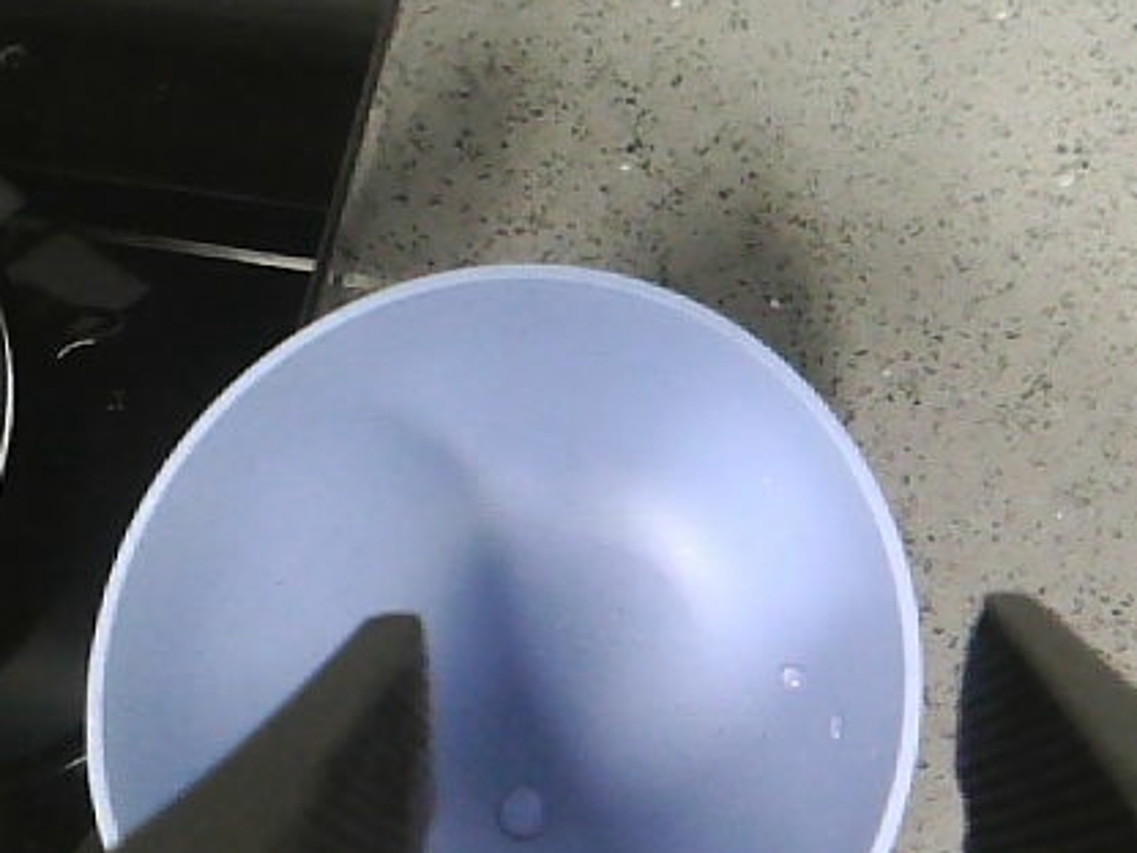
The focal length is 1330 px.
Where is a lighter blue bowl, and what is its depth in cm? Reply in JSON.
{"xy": [632, 531], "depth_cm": 30.3}
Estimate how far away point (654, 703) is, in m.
0.29
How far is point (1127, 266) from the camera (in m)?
0.33
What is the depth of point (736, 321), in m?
0.33
